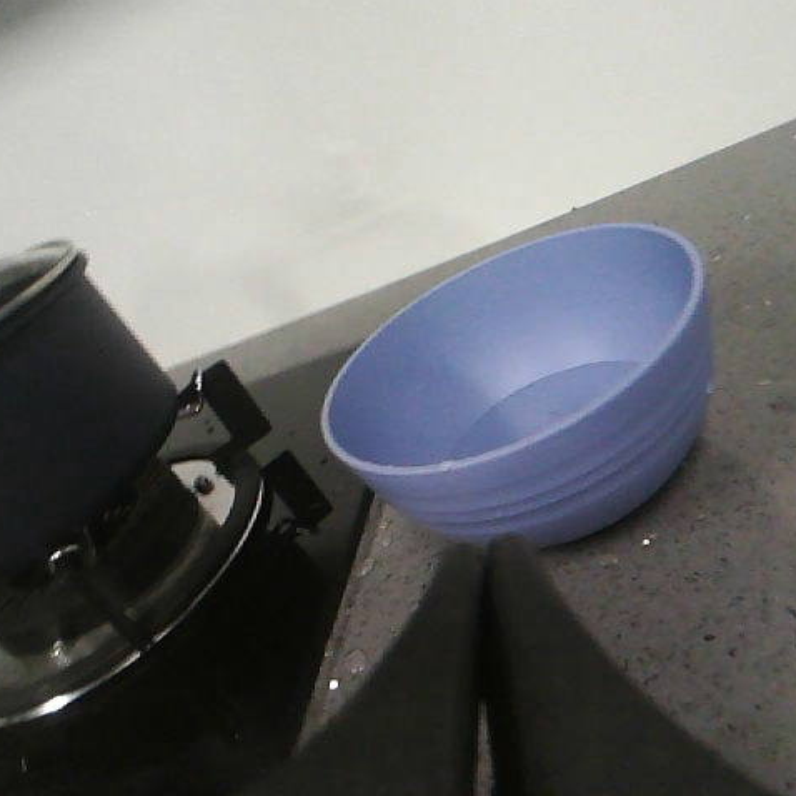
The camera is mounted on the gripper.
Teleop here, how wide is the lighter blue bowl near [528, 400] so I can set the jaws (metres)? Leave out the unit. 0.118
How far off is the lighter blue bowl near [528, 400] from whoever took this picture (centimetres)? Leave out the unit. 36.3
